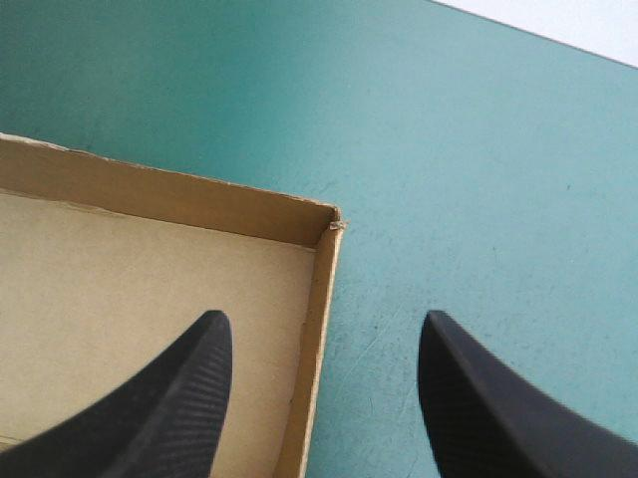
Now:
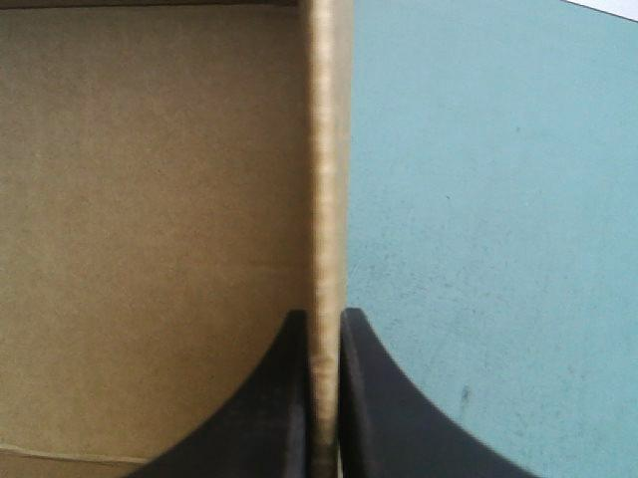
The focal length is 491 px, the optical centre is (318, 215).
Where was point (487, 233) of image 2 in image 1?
[531, 286]
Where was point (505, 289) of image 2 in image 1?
[547, 343]
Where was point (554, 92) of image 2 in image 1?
[605, 151]
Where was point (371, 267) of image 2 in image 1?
[414, 309]
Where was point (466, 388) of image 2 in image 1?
hidden
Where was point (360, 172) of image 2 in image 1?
[409, 216]
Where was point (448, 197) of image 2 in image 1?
[493, 247]
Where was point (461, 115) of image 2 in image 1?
[510, 167]
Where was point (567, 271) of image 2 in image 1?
[610, 330]
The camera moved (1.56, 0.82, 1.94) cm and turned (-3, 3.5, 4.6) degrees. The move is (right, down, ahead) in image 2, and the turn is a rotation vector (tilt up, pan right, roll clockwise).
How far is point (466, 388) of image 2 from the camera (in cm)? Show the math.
In image 1: hidden, so can't triangulate
Depth ≈ 35.8 cm
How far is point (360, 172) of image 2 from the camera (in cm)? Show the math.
In image 1: (409, 216)
Lens distortion: small
With the camera's turn undone = (409, 216) rotated by (3, -3.5, -4.6) degrees = (377, 184)
Parallax in x = 377 - 360 = 17 px
Pixels from centre = 377 - 318 = 59 px
Depth = (focal length * move right - pixels from centre * move ahead) / parallax = (491 * 1.56 - 59 * 1.94) / 17 = (765.96 - 114.46) / 17 = 651.5 / 17 = 38.3 cm
